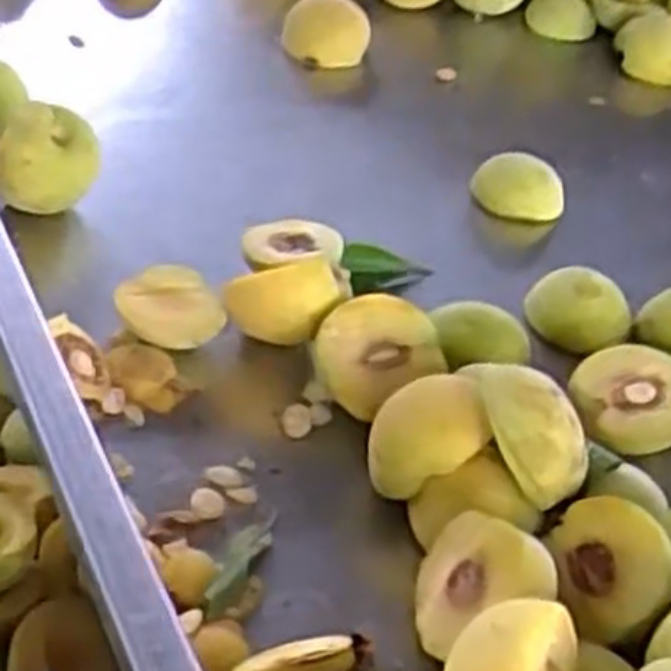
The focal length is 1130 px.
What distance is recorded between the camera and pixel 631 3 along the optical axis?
0.86 m

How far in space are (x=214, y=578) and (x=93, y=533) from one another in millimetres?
63

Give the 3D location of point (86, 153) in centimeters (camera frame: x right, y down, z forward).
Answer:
(-12.6, -9.2, 56.2)

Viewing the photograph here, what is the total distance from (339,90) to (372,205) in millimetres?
122

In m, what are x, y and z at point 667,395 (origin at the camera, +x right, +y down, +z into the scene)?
(0.148, 0.027, 0.527)

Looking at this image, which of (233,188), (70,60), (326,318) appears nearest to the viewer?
(326,318)

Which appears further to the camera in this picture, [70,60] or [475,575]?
[70,60]

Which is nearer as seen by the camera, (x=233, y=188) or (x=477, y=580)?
(x=477, y=580)

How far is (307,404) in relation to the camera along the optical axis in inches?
20.31

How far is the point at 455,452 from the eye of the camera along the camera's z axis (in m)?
0.46

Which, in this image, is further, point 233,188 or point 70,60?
point 70,60

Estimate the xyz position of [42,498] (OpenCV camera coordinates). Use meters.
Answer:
(-0.155, 0.087, 0.585)

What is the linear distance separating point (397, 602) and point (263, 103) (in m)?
0.38

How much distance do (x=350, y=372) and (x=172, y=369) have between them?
0.08 m

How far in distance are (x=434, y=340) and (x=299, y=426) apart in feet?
0.24

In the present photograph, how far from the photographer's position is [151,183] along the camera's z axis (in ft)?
2.06

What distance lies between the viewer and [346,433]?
0.51 metres

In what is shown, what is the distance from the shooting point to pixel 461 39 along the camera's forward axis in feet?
2.73

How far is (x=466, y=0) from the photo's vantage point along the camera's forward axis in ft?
2.78

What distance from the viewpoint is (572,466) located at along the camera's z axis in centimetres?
45.4

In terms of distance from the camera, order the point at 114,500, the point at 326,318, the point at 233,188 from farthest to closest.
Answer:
1. the point at 233,188
2. the point at 326,318
3. the point at 114,500

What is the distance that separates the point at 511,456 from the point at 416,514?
0.157ft

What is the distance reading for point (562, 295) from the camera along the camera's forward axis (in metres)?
0.59
